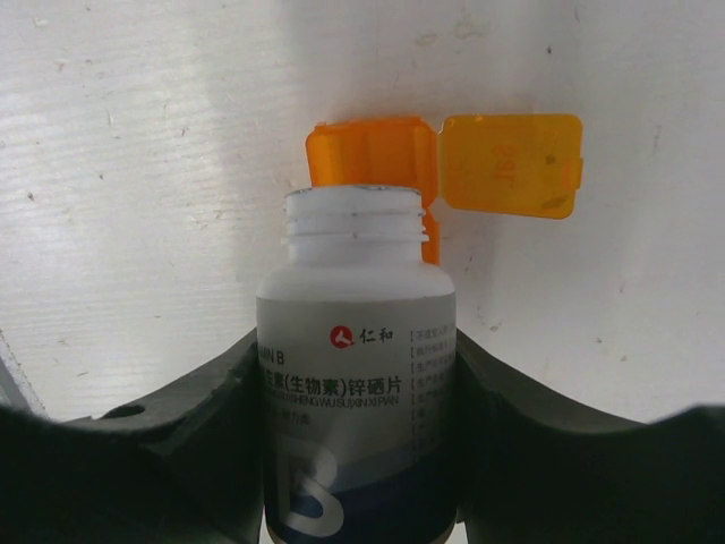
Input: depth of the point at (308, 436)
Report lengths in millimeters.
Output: Around 95 mm.
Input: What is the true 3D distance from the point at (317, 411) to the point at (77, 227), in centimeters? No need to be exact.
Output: That's roughly 13 cm.
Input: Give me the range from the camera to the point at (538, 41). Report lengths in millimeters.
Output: It's about 139 mm away.
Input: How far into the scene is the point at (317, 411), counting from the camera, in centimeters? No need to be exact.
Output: The point at (317, 411) sits about 9 cm away.
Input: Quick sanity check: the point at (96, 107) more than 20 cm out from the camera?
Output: No
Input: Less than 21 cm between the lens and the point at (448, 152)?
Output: Yes
